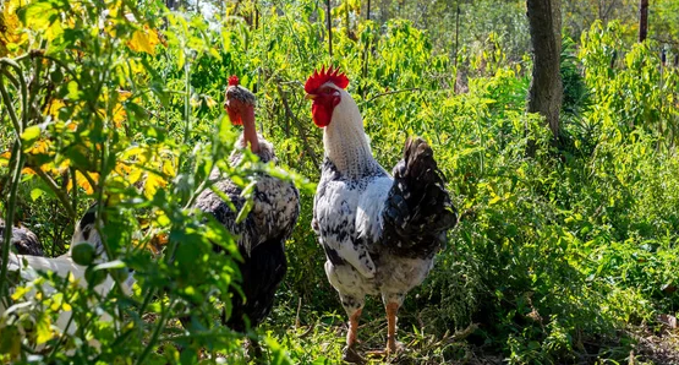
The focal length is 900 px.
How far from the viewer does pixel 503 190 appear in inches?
206

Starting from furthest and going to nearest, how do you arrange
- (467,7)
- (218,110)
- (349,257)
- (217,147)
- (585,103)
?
(467,7) > (585,103) > (218,110) > (349,257) > (217,147)

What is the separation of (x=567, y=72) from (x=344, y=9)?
11.5ft

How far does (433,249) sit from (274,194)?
0.82 m

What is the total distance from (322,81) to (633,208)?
3094 millimetres

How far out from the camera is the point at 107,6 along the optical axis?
190cm

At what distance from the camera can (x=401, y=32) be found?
243 inches

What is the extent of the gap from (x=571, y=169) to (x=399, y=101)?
1.84 metres

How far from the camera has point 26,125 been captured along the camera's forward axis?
2014 millimetres

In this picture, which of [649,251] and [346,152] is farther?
[649,251]

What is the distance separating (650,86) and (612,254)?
2551 mm

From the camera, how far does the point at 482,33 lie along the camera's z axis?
2460cm

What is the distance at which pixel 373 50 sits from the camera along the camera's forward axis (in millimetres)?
7680

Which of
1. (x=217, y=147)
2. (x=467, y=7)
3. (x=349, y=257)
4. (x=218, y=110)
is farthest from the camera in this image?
(x=467, y=7)

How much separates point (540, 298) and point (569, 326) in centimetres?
27

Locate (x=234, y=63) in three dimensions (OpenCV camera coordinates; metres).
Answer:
(-0.64, -0.72, 5.47)

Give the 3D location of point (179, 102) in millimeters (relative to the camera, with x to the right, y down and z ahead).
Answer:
(-972, -486, 5459)

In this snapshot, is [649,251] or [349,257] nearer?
[349,257]

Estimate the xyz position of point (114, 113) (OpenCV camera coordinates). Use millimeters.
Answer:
(-544, -167, 2176)

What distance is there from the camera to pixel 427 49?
20.8 feet

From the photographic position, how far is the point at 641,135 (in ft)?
22.7

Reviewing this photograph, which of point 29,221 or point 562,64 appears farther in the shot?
point 562,64

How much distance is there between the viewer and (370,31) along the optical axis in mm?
6076
